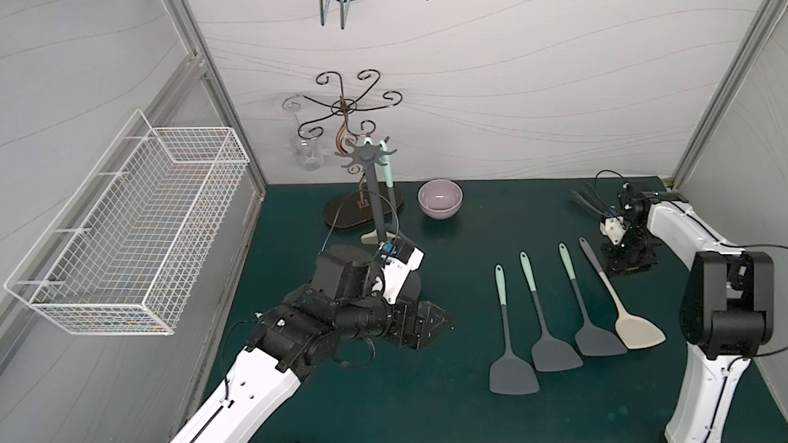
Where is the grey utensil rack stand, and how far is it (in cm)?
(370, 156), 71.9 cm
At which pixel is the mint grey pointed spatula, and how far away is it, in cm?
(385, 160), 75.7 cm
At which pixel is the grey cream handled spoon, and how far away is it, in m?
(625, 325), 0.957 m
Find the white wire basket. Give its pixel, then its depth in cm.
(120, 252), 69.2 cm
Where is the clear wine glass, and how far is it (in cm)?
(306, 149), 101.3 cm
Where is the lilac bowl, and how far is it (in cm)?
(439, 198), 114.9 cm
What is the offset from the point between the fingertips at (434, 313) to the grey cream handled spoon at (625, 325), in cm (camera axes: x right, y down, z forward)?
40.8, 7.6, 24.6
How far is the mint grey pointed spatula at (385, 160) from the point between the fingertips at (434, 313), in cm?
27.4
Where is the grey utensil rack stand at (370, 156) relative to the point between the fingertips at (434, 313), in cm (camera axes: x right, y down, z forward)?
-10.4, -25.6, 0.8
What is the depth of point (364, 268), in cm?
55.9
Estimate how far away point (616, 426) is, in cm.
83.8
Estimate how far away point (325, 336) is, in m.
0.511
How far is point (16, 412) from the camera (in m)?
0.553
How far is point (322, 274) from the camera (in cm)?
53.9
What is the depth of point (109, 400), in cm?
70.2
